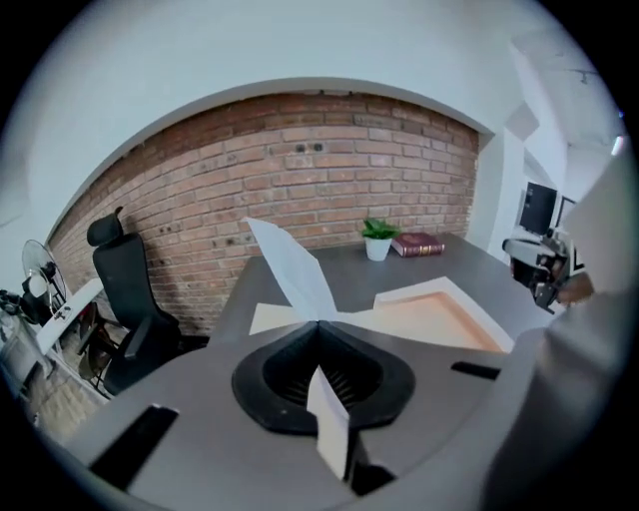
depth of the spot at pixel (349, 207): 67 cm
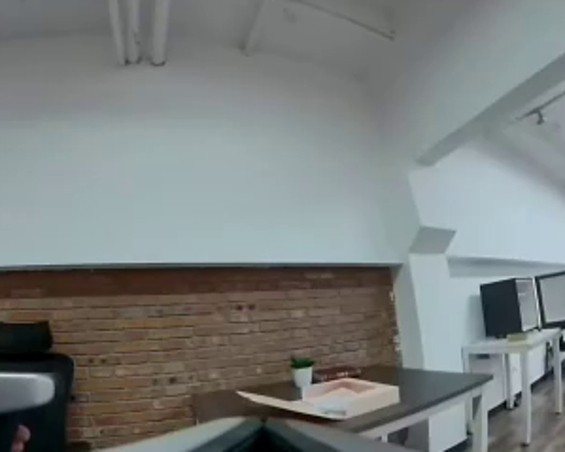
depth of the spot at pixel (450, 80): 167 cm
